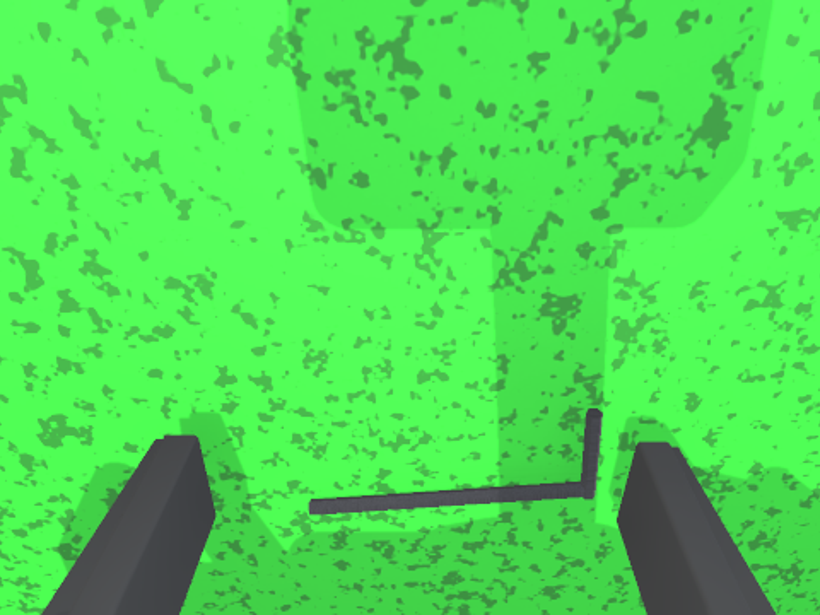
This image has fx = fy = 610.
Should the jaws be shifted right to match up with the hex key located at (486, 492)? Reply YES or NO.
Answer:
YES.
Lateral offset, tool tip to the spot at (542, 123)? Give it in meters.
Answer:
0.018m right.
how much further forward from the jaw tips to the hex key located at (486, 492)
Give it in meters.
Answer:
0.008m.
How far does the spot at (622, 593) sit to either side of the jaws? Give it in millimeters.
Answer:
45mm right.
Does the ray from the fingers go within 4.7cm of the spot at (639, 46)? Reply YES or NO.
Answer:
NO.
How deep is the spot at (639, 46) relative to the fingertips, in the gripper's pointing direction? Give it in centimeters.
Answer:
1.0cm.
